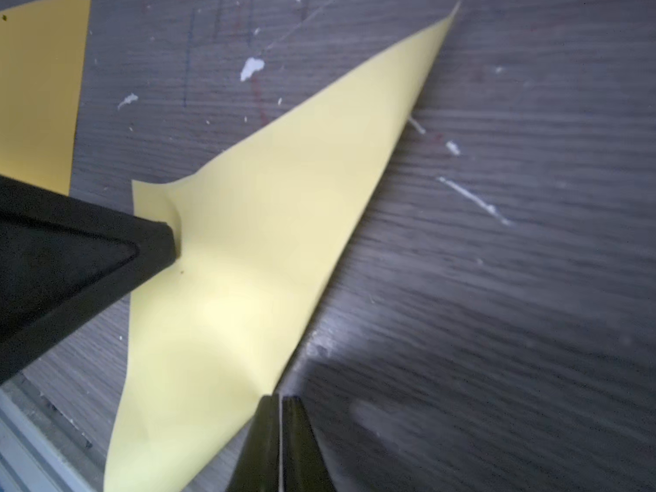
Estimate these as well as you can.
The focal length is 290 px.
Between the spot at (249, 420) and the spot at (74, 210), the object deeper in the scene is the spot at (249, 420).
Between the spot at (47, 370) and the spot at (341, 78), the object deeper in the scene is the spot at (47, 370).
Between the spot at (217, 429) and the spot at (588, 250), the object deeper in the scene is the spot at (217, 429).
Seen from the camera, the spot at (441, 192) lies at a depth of 9 centimetres.
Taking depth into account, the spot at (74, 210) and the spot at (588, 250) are 15 centimetres apart.
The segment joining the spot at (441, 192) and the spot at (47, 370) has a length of 24 centimetres.
